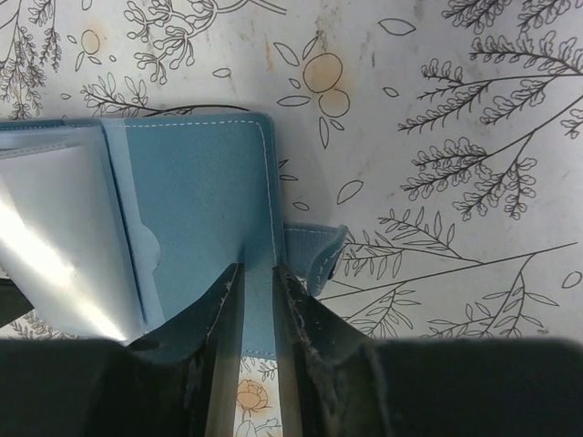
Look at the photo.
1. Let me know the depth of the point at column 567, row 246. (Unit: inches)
Roughly 4.7in from the viewpoint.
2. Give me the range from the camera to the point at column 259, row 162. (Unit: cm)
That's 13.8cm.
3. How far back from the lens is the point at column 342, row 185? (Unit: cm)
Depth: 13.5cm.
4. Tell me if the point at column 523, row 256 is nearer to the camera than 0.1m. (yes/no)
No.
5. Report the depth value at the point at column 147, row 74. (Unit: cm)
Maybe 14.4cm.
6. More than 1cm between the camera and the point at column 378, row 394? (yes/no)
Yes.
